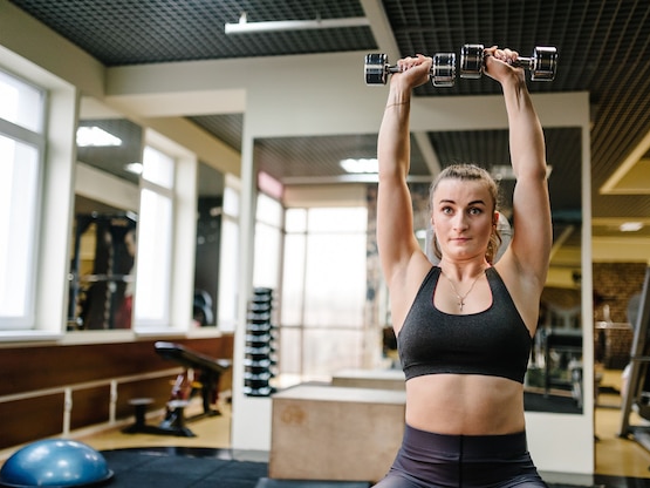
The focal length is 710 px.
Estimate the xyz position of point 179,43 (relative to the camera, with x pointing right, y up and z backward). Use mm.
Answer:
(-1034, 1422, -5088)

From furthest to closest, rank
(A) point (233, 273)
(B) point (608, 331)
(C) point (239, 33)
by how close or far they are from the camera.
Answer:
(B) point (608, 331)
(A) point (233, 273)
(C) point (239, 33)

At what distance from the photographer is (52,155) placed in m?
5.16

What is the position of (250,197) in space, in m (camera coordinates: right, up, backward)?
(-0.56, 0.34, -5.30)

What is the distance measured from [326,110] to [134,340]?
256 centimetres

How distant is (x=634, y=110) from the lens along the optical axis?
18.6 feet

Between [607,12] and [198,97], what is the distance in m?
3.02

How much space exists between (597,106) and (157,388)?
445 centimetres

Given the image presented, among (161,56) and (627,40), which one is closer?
(627,40)

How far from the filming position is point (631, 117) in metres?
5.90

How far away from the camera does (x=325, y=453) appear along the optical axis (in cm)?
335

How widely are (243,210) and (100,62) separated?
163 centimetres

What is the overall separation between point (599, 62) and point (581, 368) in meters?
2.03

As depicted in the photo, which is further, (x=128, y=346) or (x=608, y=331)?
(x=608, y=331)

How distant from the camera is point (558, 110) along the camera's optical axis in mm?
4975

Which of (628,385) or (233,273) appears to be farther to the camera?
(233,273)

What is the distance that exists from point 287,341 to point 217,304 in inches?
78.3

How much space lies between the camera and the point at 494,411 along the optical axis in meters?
1.26

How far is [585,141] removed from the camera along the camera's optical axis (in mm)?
4904

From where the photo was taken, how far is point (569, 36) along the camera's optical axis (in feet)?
13.8

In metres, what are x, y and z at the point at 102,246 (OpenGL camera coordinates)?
(-1.73, -0.02, -5.56)

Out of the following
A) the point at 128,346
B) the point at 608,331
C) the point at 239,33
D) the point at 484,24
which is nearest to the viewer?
the point at 484,24

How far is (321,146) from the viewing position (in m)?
5.28
